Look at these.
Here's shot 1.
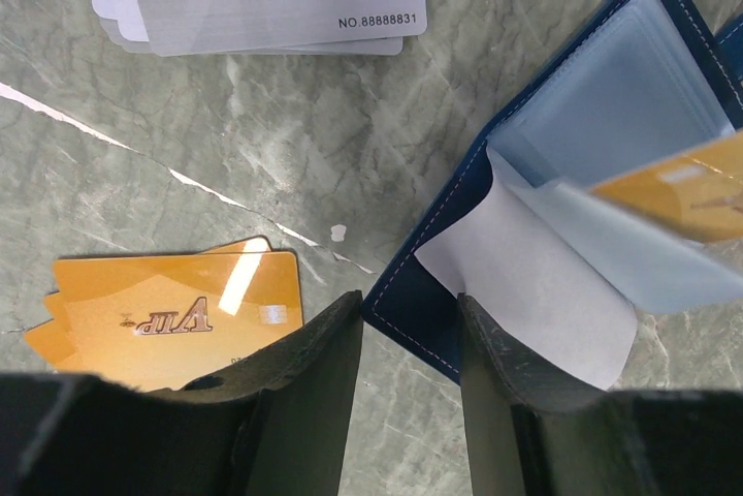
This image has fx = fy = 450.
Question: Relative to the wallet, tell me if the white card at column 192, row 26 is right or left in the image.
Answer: left

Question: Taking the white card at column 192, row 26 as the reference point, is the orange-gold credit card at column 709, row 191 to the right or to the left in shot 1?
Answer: right

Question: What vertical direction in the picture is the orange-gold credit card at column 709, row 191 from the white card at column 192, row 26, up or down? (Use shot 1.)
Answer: down

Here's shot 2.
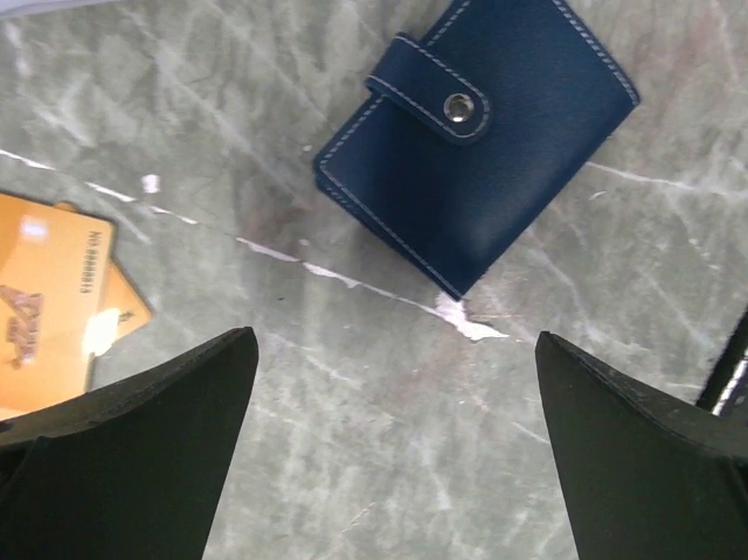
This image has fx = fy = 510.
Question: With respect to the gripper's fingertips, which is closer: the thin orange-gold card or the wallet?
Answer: wallet

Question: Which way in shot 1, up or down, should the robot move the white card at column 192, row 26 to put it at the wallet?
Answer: down

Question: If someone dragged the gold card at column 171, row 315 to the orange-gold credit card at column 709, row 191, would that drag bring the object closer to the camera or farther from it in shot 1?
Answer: closer

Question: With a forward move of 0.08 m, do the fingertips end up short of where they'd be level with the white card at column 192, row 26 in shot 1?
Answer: no

